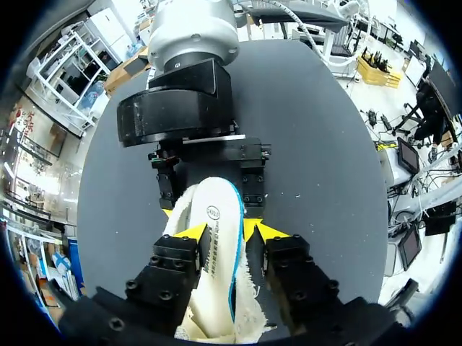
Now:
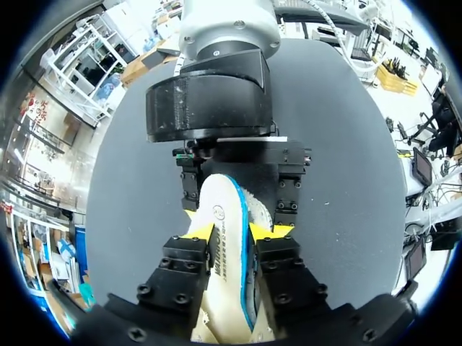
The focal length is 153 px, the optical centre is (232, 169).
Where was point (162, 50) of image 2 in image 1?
[143, 57]
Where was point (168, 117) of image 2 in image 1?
[130, 127]
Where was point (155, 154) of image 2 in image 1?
[135, 160]
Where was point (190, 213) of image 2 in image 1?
[167, 212]
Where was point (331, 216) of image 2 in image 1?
[303, 208]
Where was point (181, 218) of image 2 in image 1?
[160, 217]
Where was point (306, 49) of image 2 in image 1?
[277, 49]
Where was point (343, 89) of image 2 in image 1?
[315, 85]
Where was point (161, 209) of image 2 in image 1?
[143, 211]
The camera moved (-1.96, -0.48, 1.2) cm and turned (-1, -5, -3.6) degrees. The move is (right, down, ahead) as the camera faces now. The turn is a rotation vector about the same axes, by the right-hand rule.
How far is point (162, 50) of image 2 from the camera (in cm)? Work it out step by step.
Match in image 1: (143, 57)
Lens distortion: too large to triangulate
Depth ~ 78.6 cm
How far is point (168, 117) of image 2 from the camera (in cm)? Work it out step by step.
Match in image 1: (130, 127)
Lens distortion: too large to triangulate
Depth ~ 5.5 cm
